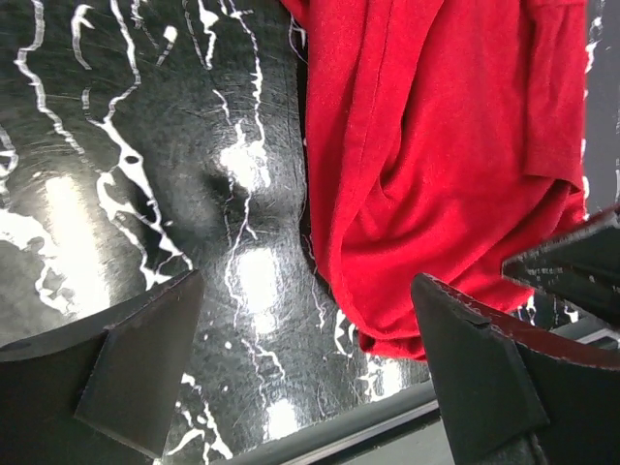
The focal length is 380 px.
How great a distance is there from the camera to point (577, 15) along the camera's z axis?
0.794ft

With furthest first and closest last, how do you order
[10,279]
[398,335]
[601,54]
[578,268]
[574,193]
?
[601,54] → [574,193] → [398,335] → [578,268] → [10,279]

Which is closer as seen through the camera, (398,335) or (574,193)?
(398,335)

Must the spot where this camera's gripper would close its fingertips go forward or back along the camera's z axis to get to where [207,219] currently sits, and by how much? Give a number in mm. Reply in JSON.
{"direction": "forward", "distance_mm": 63}

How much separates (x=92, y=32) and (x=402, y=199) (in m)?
0.191

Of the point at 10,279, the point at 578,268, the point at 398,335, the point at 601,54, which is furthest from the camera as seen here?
the point at 601,54

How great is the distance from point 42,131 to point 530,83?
0.284m

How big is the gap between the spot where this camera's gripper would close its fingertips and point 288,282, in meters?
0.091

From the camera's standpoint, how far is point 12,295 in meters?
0.185

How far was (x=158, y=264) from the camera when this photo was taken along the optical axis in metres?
0.208

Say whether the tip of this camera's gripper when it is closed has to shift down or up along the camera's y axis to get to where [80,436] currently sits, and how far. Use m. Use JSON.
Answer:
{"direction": "down", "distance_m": 0.020}

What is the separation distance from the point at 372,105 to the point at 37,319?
207 mm

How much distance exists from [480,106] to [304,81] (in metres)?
0.115

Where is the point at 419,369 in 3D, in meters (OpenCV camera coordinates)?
(0.085, 0.105, 0.296)

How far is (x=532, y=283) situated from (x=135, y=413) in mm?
235

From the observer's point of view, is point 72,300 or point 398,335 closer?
point 72,300

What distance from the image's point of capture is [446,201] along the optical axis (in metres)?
0.254

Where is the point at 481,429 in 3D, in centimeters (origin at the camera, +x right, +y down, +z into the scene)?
(4.2, 4.8, 9.2)

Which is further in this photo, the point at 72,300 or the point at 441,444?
the point at 441,444

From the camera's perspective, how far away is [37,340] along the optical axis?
0.261ft

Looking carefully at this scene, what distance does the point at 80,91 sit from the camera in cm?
17.8

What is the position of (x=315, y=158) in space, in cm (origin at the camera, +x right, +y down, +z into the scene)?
(0.2, -4.3, 21.1)

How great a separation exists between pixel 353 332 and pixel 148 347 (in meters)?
0.183

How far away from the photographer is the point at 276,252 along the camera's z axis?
0.232 m

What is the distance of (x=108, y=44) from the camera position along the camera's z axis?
0.584 ft

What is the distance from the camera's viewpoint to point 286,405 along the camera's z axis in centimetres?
25.7

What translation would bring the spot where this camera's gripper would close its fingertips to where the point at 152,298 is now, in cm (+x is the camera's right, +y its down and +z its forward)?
(-4.5, -0.1, -3.9)
